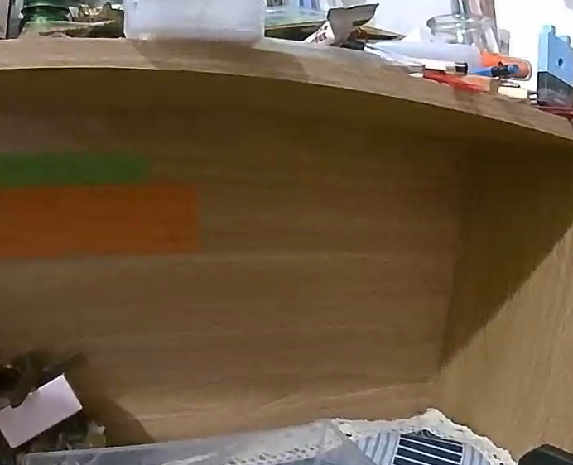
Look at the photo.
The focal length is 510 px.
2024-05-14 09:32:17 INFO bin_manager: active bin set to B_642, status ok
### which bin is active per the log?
B_642

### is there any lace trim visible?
yes, near the bottom

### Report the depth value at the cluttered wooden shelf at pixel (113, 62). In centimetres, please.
21.5

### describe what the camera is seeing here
A wooden shelf unit with pens, a jar and other clutter on top, green and orange strips on its back panel, and a clear plastic container and lace-edged striped cloth below.

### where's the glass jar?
on top of the wooden shelf

